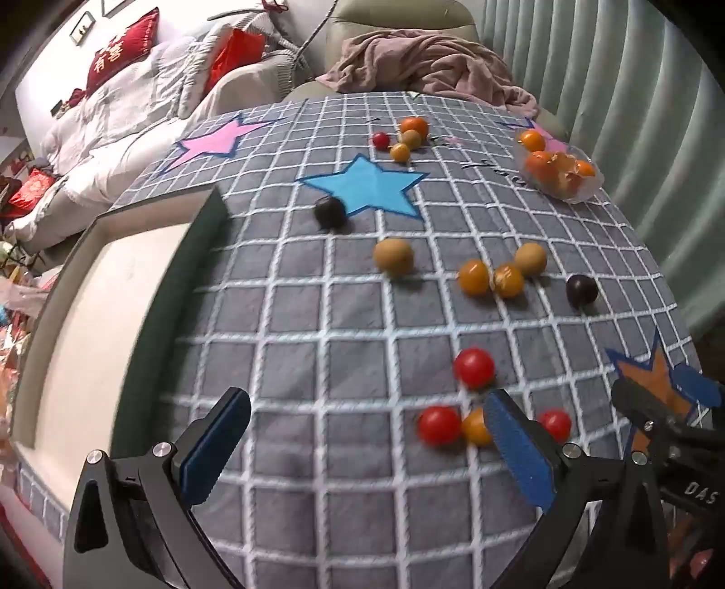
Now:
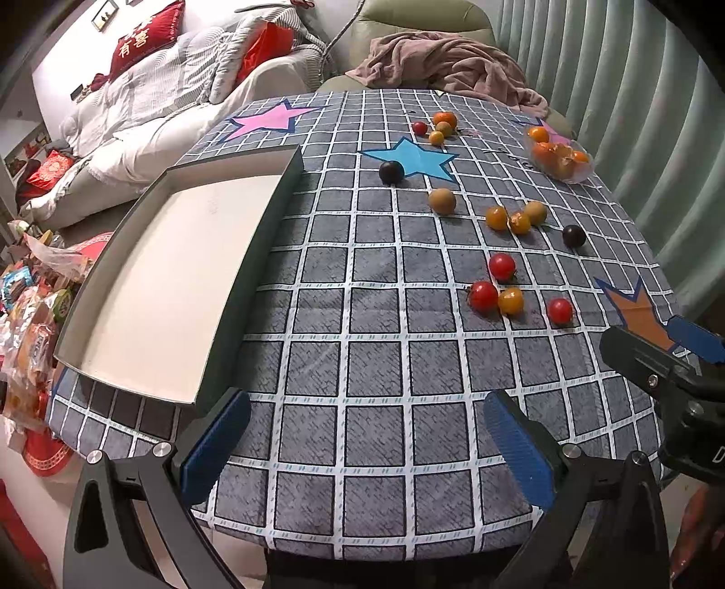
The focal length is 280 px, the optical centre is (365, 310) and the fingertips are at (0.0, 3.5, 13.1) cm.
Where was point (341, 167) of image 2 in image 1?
[271, 206]
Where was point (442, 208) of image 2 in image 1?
[393, 268]
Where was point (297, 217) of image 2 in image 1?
[207, 290]
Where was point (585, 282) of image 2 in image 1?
[593, 360]
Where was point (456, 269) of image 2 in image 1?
[405, 375]
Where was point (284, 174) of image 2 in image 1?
[192, 226]
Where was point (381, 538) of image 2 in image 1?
out of view
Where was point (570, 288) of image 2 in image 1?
[573, 378]
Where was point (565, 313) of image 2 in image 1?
[561, 431]
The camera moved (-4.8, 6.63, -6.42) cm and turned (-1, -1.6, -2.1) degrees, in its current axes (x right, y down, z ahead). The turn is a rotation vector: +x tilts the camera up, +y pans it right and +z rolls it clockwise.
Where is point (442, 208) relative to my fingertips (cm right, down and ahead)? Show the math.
Match in image 1: (393, 268)
Lens distortion: too large to triangulate
Estimated depth ≈ 24.3 cm
Right of the camera ≈ 7.2 cm
Down from the camera ≈ -9.5 cm
From the fingertips = (right, down, depth) − fingertips = (7.2, -9.5, 24.3) − (0.0, 3.5, 13.1) = (7.2, -13.0, 11.2) cm
If I closed now, would that point be between the fingertips? no
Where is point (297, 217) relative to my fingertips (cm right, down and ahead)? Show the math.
Match in image 1: (207, 290)
Lens distortion: too large to triangulate
Estimated depth ≈ 25.2 cm
Right of the camera ≈ -6.5 cm
Down from the camera ≈ -8.8 cm
From the fingertips = (right, down, depth) − fingertips = (-6.5, -8.8, 25.2) − (0.0, 3.5, 13.1) = (-6.5, -12.3, 12.1) cm
If I closed now, would that point be between the fingertips? no
